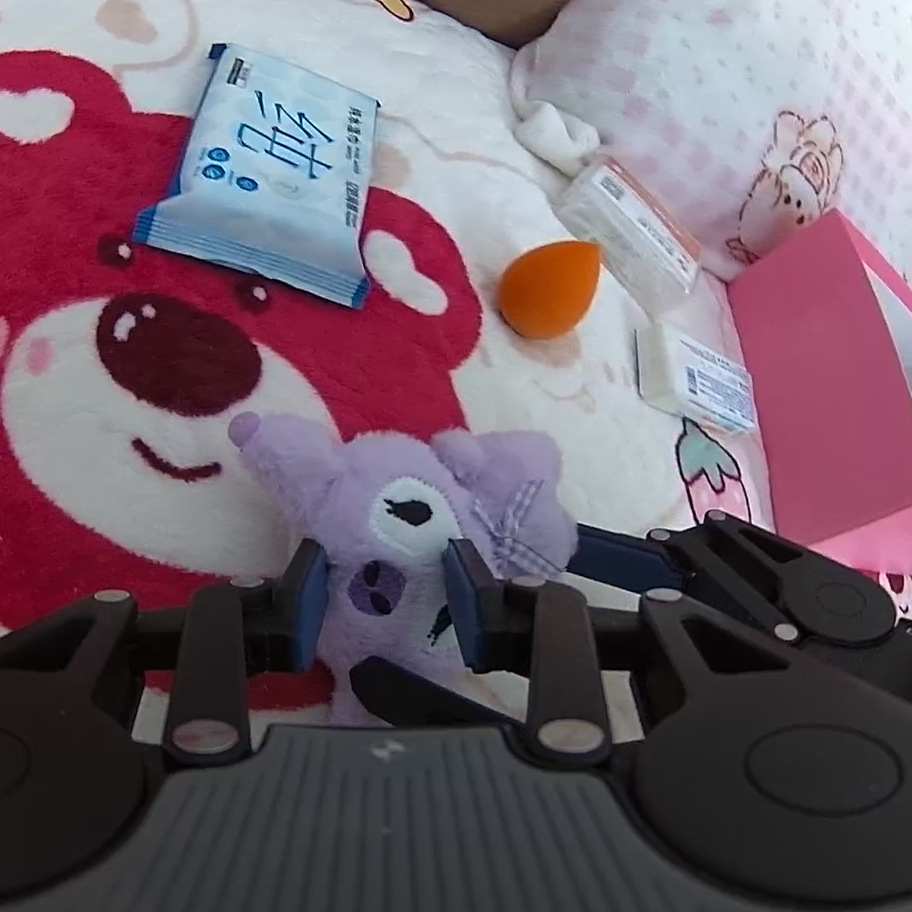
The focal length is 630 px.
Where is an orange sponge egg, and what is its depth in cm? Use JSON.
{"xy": [547, 289], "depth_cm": 25.4}
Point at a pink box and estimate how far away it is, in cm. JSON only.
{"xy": [839, 342], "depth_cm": 30.0}
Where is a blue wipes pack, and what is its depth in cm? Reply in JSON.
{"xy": [269, 192], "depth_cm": 20.2}
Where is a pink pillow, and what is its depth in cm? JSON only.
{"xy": [764, 60], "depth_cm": 30.9}
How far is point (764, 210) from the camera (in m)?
0.355
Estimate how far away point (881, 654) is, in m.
0.121
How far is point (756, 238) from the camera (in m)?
0.373
